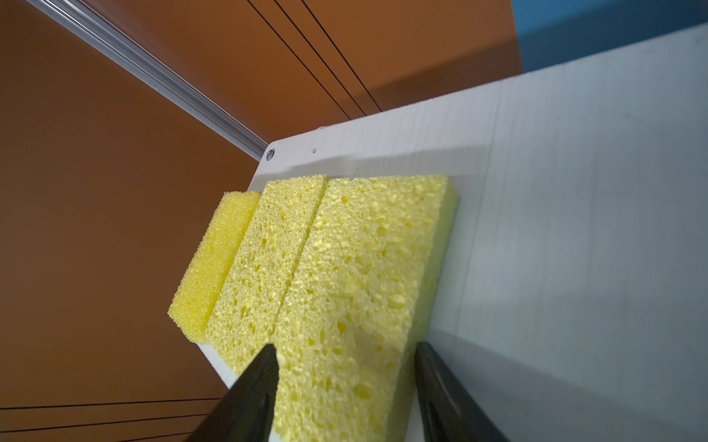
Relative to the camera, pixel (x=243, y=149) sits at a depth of 27 inches.
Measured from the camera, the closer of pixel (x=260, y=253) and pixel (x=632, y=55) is pixel (x=632, y=55).
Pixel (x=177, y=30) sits 17 inches from the camera.
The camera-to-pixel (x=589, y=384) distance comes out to 3 inches.
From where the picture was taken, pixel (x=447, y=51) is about 12 inches away.
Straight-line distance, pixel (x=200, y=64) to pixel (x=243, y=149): 9 inches.
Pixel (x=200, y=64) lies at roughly 19 inches from the camera.
